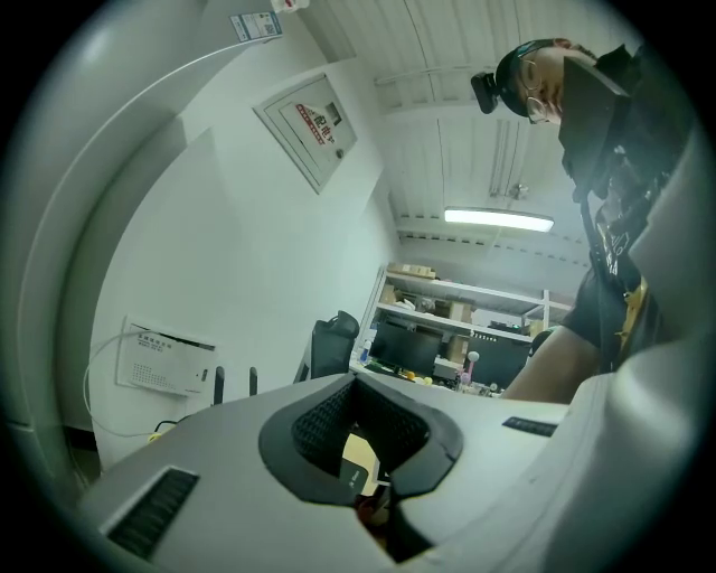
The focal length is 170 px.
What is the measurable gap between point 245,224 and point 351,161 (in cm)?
79.8

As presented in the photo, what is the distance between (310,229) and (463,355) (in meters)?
1.85

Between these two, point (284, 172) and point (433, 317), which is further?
point (433, 317)

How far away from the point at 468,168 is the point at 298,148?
1.79m

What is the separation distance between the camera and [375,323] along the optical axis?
6.472 ft

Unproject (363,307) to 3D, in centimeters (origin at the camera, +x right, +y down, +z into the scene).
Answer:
(7.6, 25.3, 198.0)

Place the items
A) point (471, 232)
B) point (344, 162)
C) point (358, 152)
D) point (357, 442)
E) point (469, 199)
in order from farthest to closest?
point (471, 232) > point (469, 199) > point (358, 152) > point (344, 162) > point (357, 442)

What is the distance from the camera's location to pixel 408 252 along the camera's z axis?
9.360 ft

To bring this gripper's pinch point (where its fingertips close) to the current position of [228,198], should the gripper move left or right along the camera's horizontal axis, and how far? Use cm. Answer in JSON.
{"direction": "left", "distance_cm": 42.7}

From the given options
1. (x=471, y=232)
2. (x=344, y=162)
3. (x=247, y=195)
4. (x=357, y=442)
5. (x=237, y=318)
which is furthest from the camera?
(x=471, y=232)

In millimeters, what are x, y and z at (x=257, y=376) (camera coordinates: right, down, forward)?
(-447, 412, 649)

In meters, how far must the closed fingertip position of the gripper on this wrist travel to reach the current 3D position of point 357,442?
0.51

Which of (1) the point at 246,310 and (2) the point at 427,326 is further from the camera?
(2) the point at 427,326

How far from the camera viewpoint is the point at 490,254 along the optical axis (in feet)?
7.49

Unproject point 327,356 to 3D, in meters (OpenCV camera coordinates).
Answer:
(-0.189, 0.455, 1.031)

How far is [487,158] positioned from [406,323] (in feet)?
7.46

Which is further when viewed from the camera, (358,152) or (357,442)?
(358,152)

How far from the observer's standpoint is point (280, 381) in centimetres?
76.9

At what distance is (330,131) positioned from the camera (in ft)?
2.34

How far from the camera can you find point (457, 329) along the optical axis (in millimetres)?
1911

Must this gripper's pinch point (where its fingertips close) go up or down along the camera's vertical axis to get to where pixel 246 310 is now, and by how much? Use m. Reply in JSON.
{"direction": "down", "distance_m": 0.041}

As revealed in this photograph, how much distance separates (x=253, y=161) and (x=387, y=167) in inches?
71.19

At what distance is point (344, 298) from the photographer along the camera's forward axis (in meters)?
1.58

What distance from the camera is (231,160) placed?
1.317 feet

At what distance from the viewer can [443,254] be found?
102.08 inches

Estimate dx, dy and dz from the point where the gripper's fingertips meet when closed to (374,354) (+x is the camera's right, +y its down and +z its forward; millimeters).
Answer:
(165, 619, 1475)

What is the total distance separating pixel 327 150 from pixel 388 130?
41.76 inches
